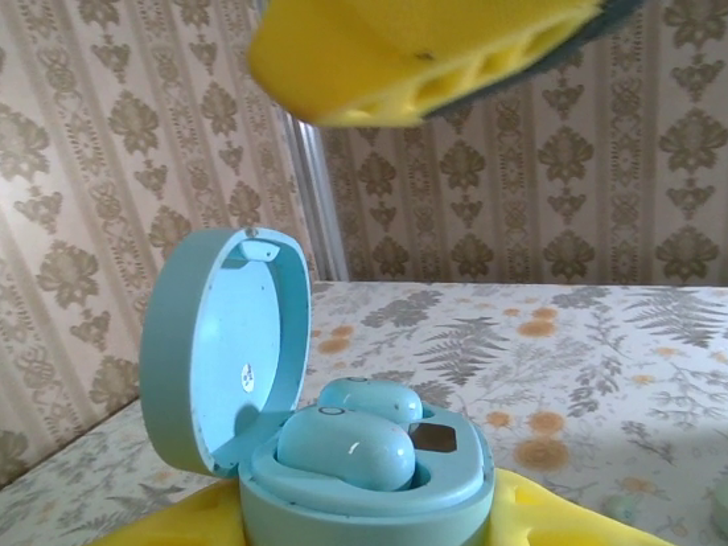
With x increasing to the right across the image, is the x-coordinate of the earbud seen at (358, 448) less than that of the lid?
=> no
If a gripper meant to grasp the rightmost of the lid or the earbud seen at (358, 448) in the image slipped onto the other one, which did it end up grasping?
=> the lid
